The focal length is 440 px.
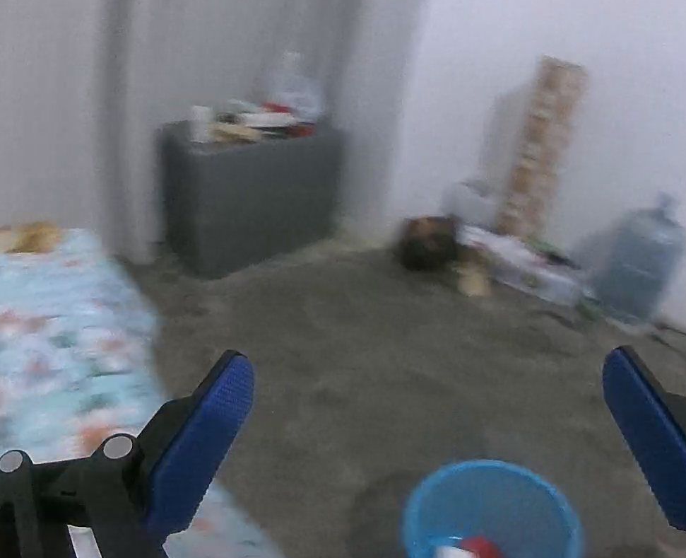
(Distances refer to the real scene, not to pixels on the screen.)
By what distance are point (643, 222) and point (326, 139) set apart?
3.483 feet

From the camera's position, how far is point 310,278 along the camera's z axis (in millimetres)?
1373

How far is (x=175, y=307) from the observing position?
3.805 feet

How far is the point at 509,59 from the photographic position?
148.2 cm

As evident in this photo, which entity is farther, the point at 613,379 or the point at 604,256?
the point at 604,256

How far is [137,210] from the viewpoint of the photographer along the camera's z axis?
1.214 m

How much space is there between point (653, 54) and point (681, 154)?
1.193 ft

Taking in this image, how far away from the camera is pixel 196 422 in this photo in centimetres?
8.5

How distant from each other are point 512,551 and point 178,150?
1.186 metres

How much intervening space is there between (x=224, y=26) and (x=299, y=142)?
468 mm

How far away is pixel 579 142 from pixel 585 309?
608mm

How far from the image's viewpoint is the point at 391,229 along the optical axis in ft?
5.154

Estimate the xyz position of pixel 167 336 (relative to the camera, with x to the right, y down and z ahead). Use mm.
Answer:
(-458, 152, 1059)

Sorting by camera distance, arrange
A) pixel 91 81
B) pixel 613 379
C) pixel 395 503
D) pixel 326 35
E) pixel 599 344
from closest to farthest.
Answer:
pixel 613 379, pixel 395 503, pixel 91 81, pixel 599 344, pixel 326 35

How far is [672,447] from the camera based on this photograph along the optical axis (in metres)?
0.063

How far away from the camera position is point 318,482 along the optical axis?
77.8 cm

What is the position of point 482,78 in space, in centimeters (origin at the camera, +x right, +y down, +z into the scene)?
(51.6, -77.2, 149.0)

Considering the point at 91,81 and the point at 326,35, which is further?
the point at 326,35

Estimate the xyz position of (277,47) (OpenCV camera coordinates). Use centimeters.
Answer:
(-25.8, -78.4, 135.1)

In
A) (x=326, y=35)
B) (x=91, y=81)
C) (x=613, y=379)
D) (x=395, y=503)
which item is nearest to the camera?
(x=613, y=379)

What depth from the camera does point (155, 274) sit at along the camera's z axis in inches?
50.38

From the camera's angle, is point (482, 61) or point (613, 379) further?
point (482, 61)

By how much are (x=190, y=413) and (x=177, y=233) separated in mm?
1265
